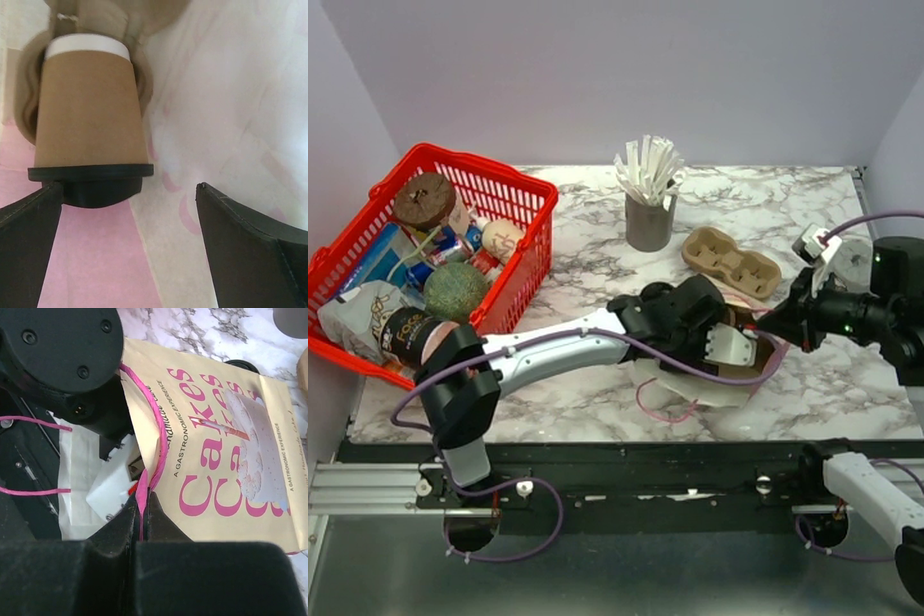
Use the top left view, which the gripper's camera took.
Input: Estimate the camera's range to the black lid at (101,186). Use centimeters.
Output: Measured from the camera, the black lid at (101,186) is 14.8 centimeters away.
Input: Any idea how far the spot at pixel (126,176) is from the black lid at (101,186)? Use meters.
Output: The black lid at (101,186) lies at a distance from the spot at pixel (126,176) of about 0.016 meters.
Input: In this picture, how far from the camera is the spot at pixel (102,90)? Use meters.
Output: The camera is separated from the spot at pixel (102,90) by 0.158 meters.
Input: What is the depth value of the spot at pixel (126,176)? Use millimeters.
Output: Seen from the camera, the spot at pixel (126,176) lies at a depth of 148 millimeters.
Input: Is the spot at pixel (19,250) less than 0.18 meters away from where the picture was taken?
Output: Yes.
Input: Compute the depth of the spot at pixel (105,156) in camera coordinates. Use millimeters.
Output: Measured from the camera, the spot at pixel (105,156) is 146 millimeters away.
